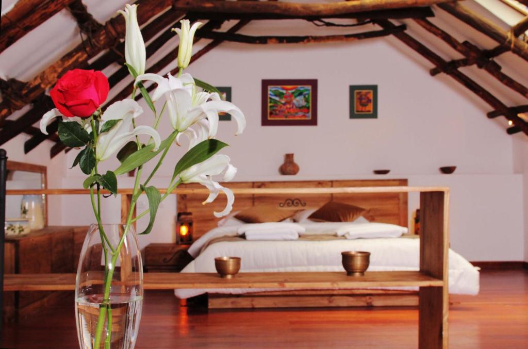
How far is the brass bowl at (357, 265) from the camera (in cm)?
209.6
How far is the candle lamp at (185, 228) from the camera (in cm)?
587.9
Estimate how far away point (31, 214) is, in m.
4.434
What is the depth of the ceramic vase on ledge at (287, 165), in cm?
624.2
